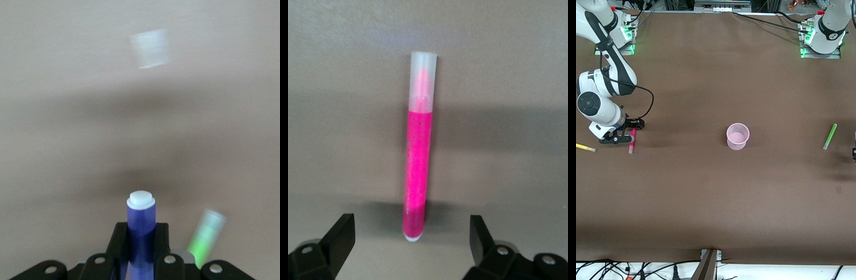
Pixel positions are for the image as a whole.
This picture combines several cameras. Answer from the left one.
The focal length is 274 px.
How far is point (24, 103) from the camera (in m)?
0.248
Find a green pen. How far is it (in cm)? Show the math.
Location: (207, 235)
Edges: (194, 259), (217, 212)
Apparent span = sqrt((217 - 194)**2 + (259 - 212)**2) = 52 px
True span ~ 5.8 cm
Distance = focal length * true span / apparent span = 274 * 5.8 / 52 = 30.6 cm
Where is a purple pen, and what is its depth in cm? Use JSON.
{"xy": [140, 220], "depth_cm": 14.6}
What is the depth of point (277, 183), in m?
0.282
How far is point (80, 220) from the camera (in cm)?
28.2
